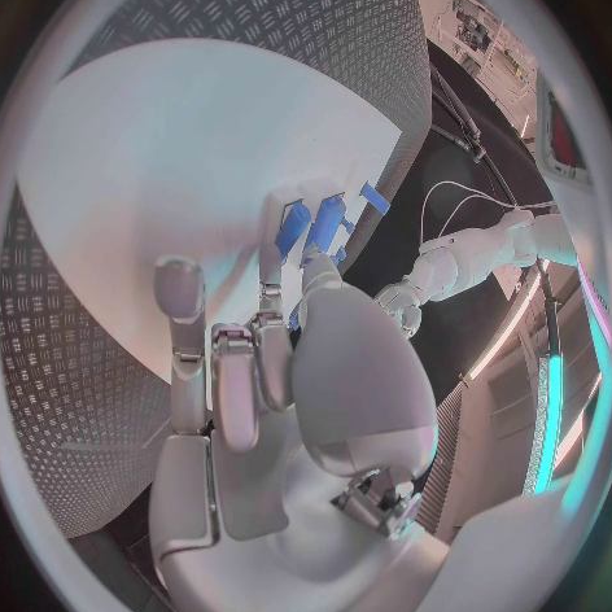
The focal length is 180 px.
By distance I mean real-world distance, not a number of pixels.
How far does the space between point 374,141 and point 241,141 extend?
0.566ft

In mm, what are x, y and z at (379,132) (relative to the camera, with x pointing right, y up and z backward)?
(87, 161, -155)

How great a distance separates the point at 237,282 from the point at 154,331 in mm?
68

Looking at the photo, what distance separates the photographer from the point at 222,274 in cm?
11.0

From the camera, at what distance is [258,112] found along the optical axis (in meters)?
0.06

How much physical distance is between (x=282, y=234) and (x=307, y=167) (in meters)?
0.04

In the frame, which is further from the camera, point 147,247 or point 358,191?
point 358,191

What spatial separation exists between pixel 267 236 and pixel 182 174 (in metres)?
0.07

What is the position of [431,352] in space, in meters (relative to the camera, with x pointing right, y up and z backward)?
(0.770, -0.228, -0.904)

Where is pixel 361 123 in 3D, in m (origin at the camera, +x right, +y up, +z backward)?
(0.051, 0.131, -0.120)

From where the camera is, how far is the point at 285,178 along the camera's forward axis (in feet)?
0.33

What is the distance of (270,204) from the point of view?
0.10 meters

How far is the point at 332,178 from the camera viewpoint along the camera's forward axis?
146 millimetres

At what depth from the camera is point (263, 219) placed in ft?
0.36

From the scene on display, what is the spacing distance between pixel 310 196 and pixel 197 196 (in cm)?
7.6

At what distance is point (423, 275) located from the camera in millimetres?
311

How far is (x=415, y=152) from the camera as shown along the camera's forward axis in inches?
15.54

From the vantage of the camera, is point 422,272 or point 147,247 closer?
point 147,247

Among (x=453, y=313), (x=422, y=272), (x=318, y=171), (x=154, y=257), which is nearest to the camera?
(x=154, y=257)

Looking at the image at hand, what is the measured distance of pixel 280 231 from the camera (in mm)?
113

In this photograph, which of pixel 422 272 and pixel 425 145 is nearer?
pixel 422 272

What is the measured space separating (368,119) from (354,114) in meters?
0.03

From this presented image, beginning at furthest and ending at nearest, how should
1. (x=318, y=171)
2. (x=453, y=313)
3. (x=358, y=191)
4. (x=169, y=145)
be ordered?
(x=453, y=313) → (x=358, y=191) → (x=318, y=171) → (x=169, y=145)
